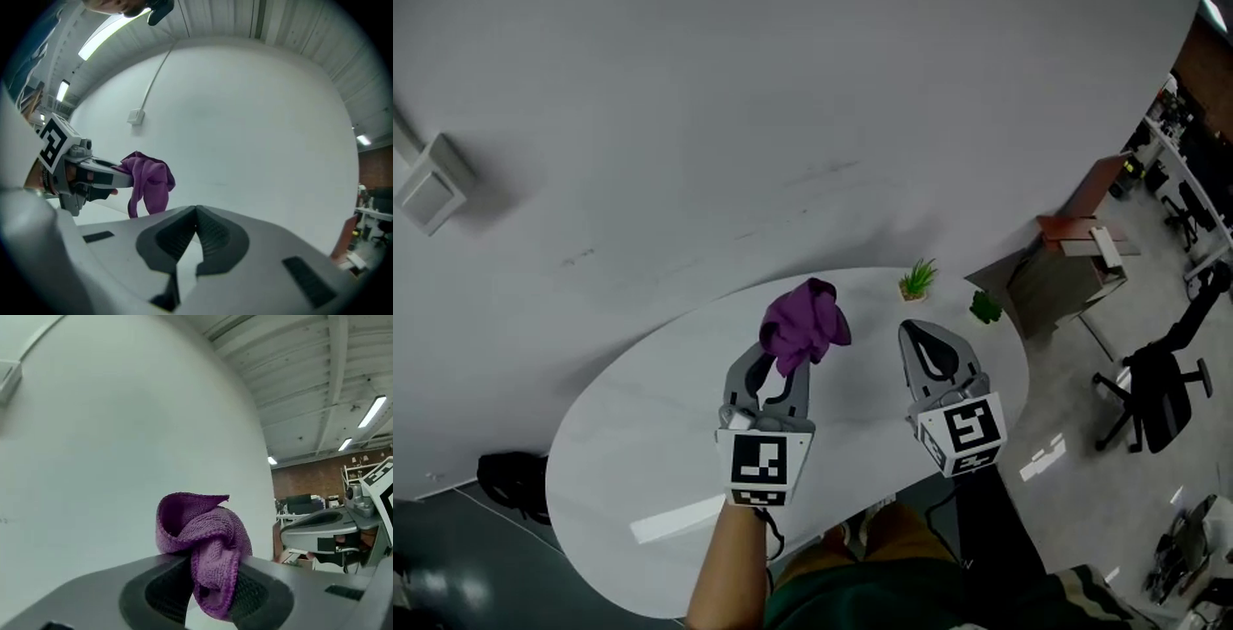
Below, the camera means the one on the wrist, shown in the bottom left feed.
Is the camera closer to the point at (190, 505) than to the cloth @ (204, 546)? no
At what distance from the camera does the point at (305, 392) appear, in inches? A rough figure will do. around 62 inches
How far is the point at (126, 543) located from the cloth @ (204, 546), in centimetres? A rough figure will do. around 25 centimetres
